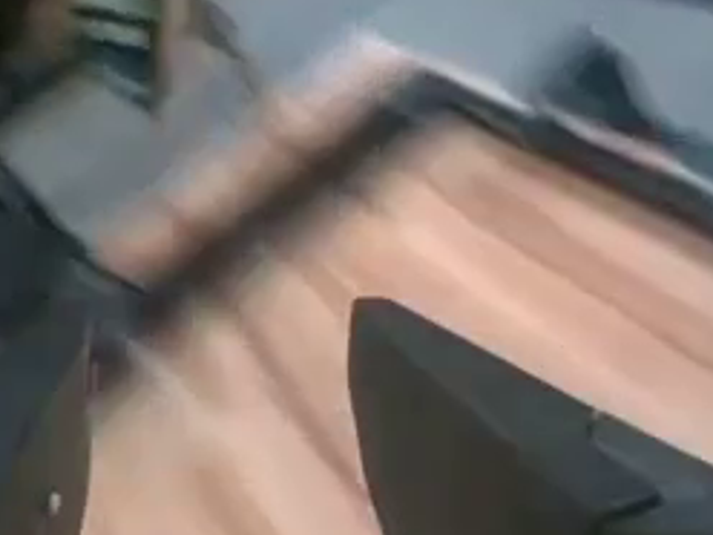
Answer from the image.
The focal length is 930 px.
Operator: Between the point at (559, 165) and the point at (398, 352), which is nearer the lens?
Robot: the point at (398, 352)
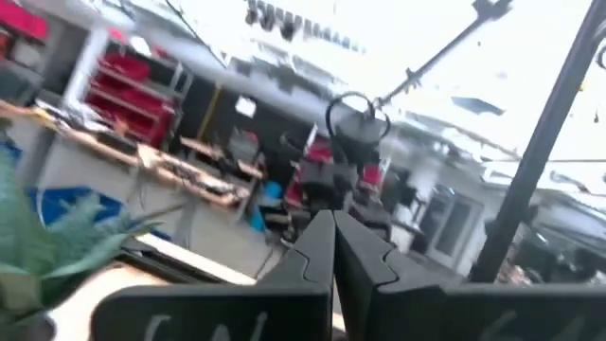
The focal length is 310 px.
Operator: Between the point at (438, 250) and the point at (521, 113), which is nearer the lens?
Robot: the point at (521, 113)
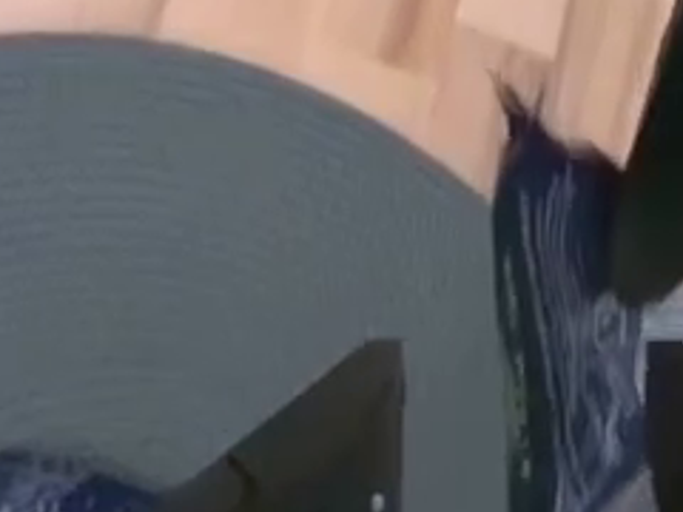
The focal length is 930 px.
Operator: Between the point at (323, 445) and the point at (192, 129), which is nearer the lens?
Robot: the point at (323, 445)
